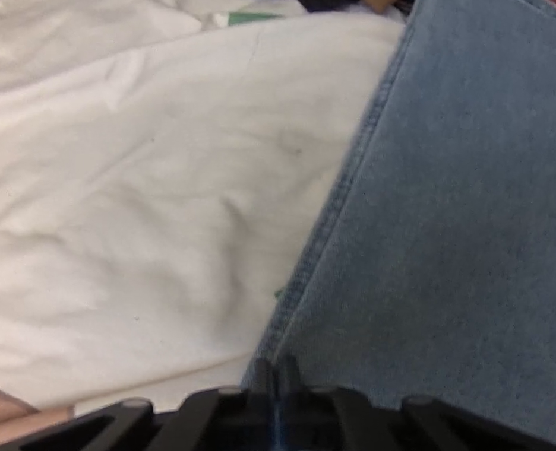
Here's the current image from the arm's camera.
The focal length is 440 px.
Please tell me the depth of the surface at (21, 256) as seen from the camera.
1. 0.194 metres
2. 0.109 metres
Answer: 1.
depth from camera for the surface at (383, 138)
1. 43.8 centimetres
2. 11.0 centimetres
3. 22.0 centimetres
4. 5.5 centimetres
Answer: 3.
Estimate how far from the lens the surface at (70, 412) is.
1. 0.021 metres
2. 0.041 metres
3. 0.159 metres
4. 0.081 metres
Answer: 3.
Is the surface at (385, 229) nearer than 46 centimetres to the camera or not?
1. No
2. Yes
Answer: 2.
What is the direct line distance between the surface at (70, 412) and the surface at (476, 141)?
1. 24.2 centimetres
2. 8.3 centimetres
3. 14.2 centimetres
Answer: 1.
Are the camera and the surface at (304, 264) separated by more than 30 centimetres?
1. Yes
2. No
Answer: 2.
